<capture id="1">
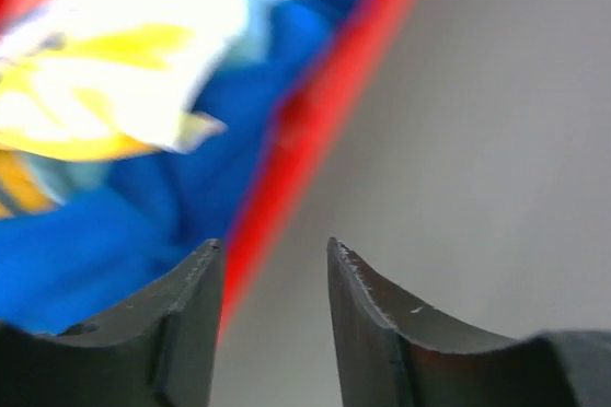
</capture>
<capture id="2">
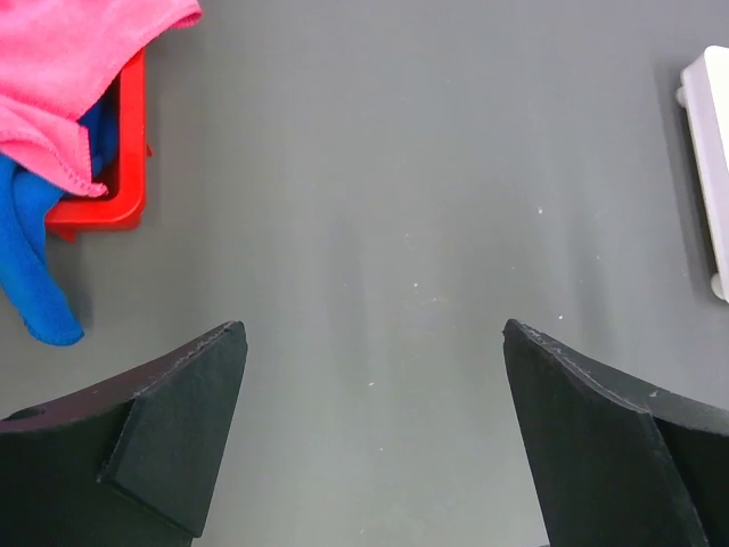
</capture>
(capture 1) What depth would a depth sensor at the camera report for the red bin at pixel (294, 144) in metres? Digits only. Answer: 0.270
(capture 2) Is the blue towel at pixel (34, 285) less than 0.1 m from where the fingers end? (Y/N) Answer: N
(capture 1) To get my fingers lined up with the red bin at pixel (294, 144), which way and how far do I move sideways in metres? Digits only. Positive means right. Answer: 0.012
